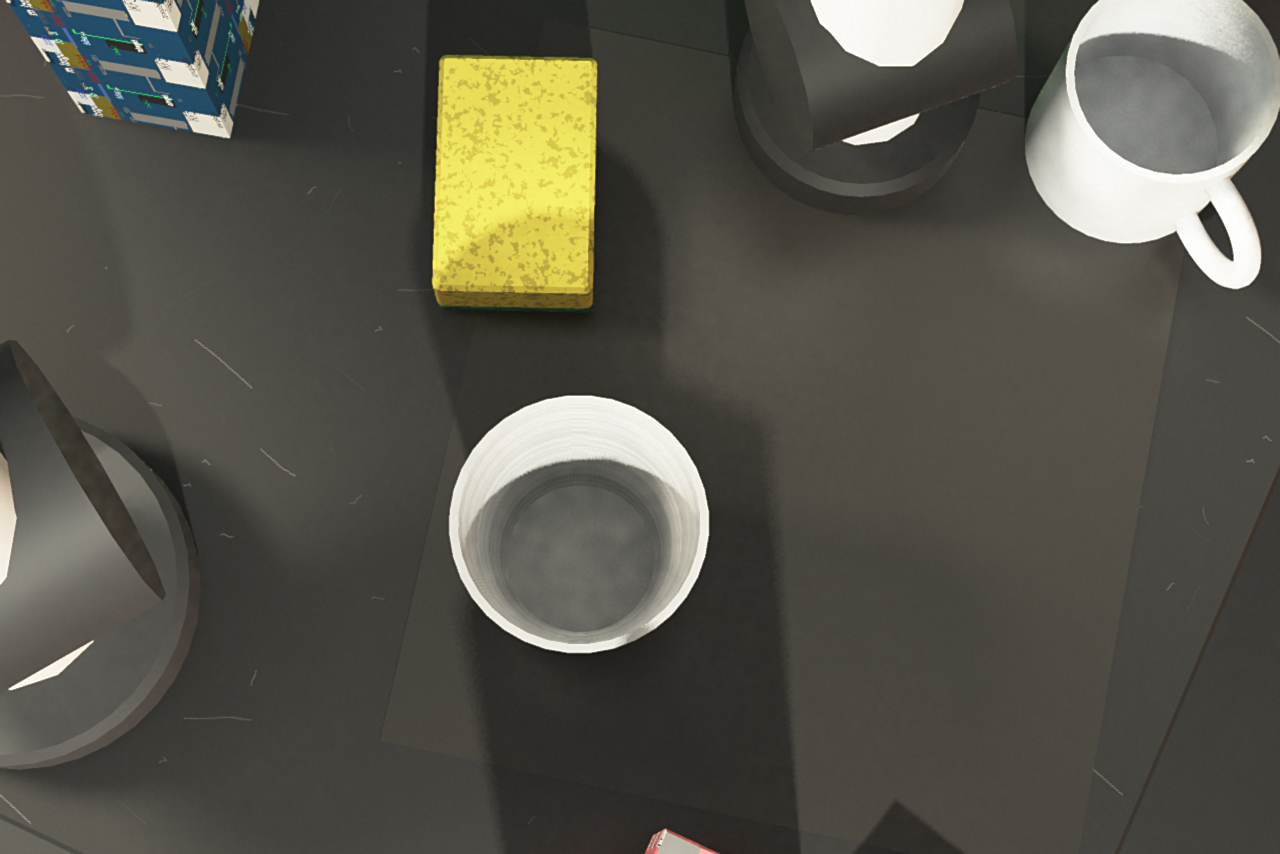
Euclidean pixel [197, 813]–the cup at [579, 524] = 18.3 centimeters
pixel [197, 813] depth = 93.3 centimeters
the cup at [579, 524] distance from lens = 95.1 centimeters
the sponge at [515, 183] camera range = 94.3 centimeters
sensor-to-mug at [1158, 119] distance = 98.5 centimeters
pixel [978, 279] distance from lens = 97.6 centimeters
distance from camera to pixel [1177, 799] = 165.8 centimeters
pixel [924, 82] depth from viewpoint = 87.3 centimeters
